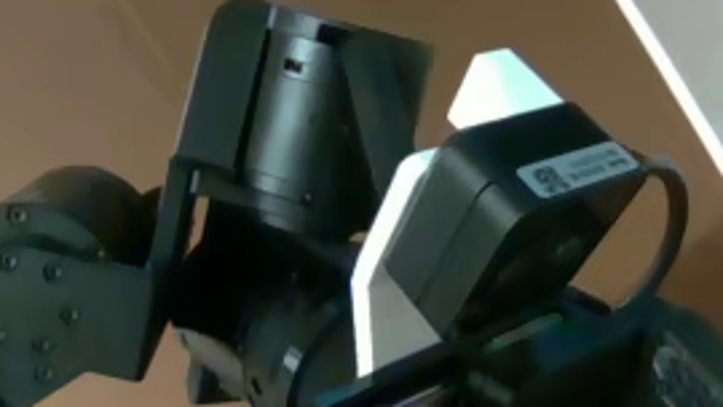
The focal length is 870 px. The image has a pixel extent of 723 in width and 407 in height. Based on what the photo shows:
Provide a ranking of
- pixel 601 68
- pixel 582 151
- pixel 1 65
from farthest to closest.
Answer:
pixel 601 68, pixel 1 65, pixel 582 151

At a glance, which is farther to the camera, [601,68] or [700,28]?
[601,68]

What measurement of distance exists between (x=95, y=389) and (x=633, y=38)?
68.0cm

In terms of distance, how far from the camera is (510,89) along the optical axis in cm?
19.5

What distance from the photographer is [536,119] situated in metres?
0.185

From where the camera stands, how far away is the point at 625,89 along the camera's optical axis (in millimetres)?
977

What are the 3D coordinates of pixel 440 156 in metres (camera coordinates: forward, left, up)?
(0.176, -0.015, 0.009)

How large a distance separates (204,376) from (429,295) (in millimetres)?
119

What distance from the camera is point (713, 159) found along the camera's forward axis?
1009 mm

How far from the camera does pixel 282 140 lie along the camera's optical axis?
0.261 meters

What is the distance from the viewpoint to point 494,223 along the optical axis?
170 millimetres

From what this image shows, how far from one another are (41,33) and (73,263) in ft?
2.097

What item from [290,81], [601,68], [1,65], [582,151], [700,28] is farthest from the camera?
[601,68]

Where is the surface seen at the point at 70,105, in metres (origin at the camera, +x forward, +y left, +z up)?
(0.837, 0.281, 0.093)

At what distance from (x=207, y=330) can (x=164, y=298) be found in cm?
1.8

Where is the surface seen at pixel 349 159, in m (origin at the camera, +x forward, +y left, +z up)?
(0.265, 0.004, 0.013)

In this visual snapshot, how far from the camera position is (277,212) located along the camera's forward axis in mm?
265

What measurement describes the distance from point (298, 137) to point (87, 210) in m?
0.070

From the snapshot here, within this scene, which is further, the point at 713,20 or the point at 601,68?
the point at 601,68

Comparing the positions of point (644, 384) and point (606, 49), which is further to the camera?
point (606, 49)

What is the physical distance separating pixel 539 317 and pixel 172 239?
110 mm

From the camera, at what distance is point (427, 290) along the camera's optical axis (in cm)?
18.8

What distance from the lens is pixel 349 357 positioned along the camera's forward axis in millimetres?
233
